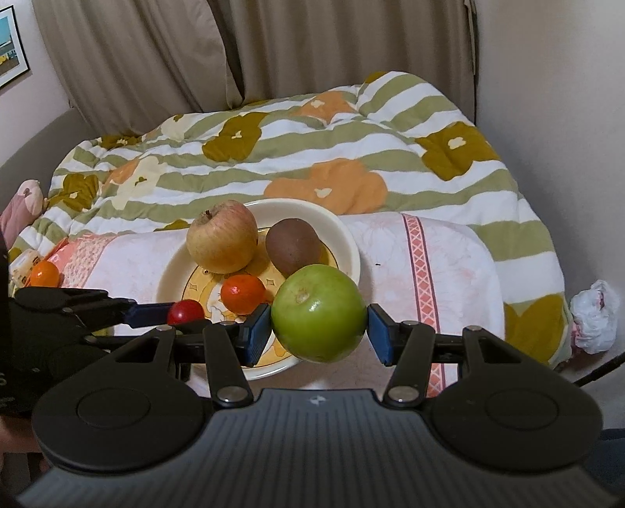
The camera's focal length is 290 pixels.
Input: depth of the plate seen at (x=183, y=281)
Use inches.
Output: 11.4 inches.
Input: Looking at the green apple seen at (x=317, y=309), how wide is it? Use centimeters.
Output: 4.4 centimeters.
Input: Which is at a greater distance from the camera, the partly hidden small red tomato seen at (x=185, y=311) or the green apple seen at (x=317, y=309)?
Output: The partly hidden small red tomato.
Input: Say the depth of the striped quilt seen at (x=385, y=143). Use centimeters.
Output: 69.9 centimeters.
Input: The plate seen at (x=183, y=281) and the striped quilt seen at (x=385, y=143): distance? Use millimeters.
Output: 593 millimeters.
